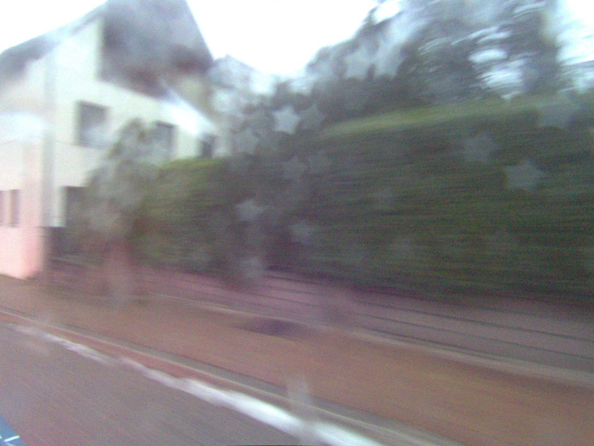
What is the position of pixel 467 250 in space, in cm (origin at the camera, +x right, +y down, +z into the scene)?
(158, 25, 355)

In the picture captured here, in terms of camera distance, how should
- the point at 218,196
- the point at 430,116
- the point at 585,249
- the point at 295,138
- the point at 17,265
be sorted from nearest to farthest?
the point at 585,249 < the point at 430,116 < the point at 295,138 < the point at 218,196 < the point at 17,265

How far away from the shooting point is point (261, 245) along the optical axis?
5064mm

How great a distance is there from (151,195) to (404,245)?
451 cm

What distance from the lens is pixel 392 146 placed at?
4043mm

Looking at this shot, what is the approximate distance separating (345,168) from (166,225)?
3386 mm

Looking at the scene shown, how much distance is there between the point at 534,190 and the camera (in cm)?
327

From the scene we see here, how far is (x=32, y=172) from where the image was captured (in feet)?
31.1

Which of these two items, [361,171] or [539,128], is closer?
[539,128]

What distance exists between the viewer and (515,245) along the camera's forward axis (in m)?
3.35

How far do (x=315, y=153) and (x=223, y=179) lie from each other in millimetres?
1597

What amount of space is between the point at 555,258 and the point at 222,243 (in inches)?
158

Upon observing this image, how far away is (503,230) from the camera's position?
337 centimetres

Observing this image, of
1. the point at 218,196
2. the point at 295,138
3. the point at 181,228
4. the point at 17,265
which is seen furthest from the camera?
the point at 17,265

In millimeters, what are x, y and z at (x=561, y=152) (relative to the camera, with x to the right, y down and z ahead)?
(2188, -566, 3208)

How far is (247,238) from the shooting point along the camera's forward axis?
5.18 meters

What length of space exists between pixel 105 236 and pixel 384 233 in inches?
195

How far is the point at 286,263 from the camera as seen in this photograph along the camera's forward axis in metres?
5.06

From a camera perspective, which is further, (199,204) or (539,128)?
(199,204)

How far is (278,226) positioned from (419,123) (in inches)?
80.8

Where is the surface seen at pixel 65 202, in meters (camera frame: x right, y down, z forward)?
(-6.63, -0.57, 10.24)

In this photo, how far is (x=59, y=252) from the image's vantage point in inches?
340

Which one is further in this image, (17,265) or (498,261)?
(17,265)
